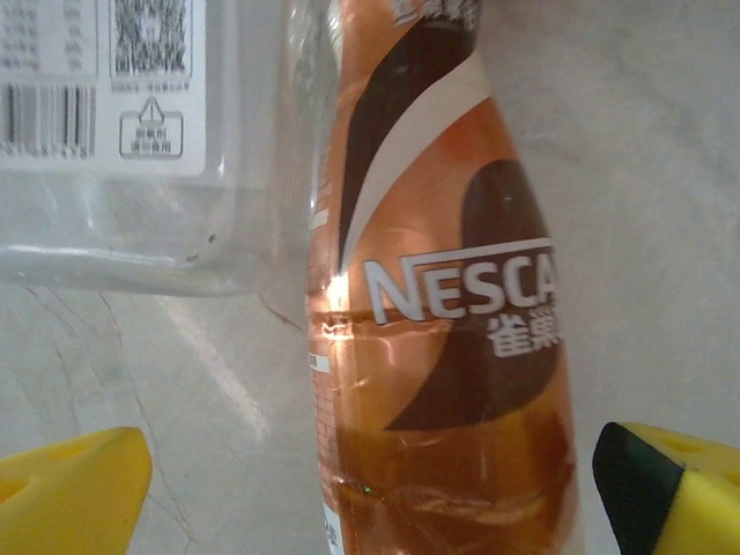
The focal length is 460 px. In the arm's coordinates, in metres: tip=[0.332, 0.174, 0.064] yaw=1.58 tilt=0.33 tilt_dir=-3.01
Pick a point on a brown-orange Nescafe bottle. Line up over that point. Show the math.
Brown-orange Nescafe bottle: at (439, 348)
Going straight down, the gripper lands at: (371, 450)
Error right in the image ≈ 0.013 m
Error up in the image ≈ 0.024 m
Image right, in the arm's axes = (cos(yaw), sin(yaw)) = (cos(1.58), sin(1.58)) = (-0.009, 1.000)
Image up, in the arm's axes = (-sin(yaw), cos(yaw)) = (-1.000, -0.009)
Move = error right · image right + error up · image up = 0.013 · (-0.009, 1.000) + 0.024 · (-1.000, -0.009) = (-0.024, 0.013) m
Target = tip + move = (0.332, 0.174) + (-0.024, 0.013) = (0.308, 0.187) m
Length of the move = √((-0.024)² + 0.013²) = 0.027 m
Lined up before the move (within 0.02 m)? 0.027 ≥ 0.02, so no
